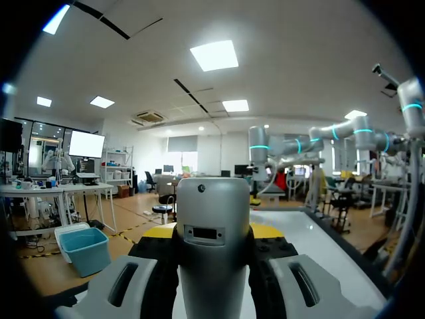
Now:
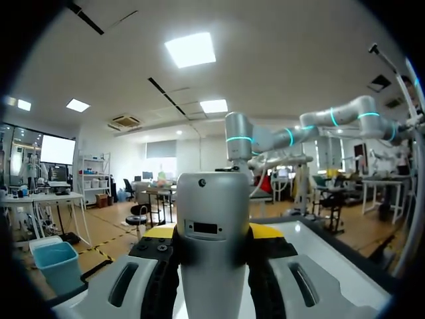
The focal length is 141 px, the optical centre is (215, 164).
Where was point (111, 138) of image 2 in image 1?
[134, 132]
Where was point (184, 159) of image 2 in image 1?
[205, 153]
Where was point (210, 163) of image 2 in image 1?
[230, 158]
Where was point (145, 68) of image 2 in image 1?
[171, 70]
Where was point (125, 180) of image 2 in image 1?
[146, 172]
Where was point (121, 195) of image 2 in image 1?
[141, 186]
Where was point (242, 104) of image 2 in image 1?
[263, 104]
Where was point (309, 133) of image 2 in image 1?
[315, 144]
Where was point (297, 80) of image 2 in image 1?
[313, 84]
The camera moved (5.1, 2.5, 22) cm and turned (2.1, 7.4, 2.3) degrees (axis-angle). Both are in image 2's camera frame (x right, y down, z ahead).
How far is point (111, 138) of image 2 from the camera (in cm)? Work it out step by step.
Match in image 1: (134, 132)
Lens distortion: too large to triangulate
Estimated depth: about 416.8 cm
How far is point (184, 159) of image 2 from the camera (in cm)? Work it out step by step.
Match in image 1: (205, 153)
Lens distortion: small
With the camera's turn undone = (205, 153) rotated by (-2.1, -7.4, -2.3) degrees = (186, 159)
Shift in x = 186 - 184 = 2 px, too small to triangulate
Estimated depth: about 514.2 cm
